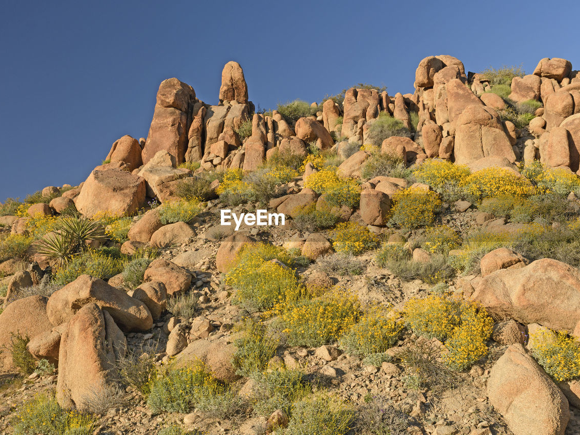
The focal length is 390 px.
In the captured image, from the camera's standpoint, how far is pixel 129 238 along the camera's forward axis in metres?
13.2

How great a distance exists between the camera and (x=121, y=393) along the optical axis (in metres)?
6.21

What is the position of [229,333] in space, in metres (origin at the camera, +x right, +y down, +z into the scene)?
(-1.14, 2.22, 7.57)

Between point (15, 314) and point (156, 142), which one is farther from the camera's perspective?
point (156, 142)

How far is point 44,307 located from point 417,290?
7.72m

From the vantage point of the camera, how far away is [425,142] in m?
17.5

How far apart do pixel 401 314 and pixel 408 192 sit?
6299mm

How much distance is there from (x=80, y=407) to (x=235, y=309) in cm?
328

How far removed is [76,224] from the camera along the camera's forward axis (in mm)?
12057

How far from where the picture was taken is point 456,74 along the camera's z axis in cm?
2252

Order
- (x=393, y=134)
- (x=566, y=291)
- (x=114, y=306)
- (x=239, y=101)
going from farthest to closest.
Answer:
(x=239, y=101), (x=393, y=134), (x=114, y=306), (x=566, y=291)

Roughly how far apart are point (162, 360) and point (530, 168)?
14334mm

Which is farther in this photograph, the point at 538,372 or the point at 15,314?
the point at 15,314

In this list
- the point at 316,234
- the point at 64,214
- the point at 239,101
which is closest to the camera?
the point at 316,234

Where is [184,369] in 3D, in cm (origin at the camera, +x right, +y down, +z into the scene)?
(-164, 238, 621)

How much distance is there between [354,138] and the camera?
20.4 m

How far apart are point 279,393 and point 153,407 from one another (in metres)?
1.91

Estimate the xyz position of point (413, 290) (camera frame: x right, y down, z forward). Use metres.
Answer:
(2.71, 1.60, 8.55)

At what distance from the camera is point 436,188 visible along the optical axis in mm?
13655

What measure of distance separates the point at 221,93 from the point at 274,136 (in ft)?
20.0

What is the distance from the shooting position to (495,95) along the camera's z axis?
784 inches

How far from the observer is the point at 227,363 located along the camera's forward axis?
6.38m
